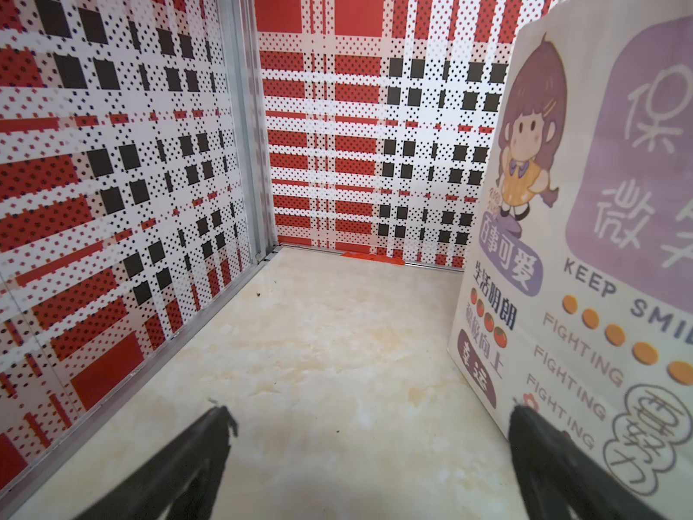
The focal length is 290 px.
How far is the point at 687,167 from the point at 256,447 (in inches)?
11.27

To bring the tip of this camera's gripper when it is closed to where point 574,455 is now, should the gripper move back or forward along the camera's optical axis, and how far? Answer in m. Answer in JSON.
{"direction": "back", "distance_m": 0.027}

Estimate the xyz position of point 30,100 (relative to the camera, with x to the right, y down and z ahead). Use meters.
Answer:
(-0.236, -0.112, 0.239)

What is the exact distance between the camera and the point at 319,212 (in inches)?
21.24

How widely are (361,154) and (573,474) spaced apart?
1.522 feet

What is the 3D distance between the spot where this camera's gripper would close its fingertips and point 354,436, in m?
0.168

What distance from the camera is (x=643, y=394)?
0.114m

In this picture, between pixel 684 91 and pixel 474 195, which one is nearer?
pixel 684 91

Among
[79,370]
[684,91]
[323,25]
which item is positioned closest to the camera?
[684,91]

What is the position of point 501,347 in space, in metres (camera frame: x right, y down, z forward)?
(0.113, 0.059, 0.203)

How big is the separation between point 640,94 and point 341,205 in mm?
441

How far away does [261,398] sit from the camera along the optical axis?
27.0 cm

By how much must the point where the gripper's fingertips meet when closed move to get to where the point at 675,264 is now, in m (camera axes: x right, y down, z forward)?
(0.113, -0.048, 0.002)

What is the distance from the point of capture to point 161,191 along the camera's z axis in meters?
0.360

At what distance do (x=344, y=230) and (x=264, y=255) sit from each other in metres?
0.154

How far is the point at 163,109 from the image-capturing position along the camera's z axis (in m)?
0.346

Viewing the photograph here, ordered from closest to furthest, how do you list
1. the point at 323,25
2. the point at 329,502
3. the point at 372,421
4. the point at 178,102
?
the point at 329,502 → the point at 372,421 → the point at 178,102 → the point at 323,25

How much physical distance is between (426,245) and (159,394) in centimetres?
42.3

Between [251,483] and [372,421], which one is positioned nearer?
[251,483]

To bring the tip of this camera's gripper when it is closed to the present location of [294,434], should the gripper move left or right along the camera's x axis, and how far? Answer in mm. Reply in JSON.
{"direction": "left", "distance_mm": 48}

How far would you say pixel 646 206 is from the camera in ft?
0.336

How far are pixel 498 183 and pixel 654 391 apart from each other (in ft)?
0.451

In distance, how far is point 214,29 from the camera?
15.73 inches

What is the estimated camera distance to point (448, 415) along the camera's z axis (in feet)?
0.827

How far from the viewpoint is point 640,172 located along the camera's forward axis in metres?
0.103

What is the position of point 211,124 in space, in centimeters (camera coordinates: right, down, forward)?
(-18.5, -17.6, 42.0)

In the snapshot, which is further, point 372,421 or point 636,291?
point 372,421
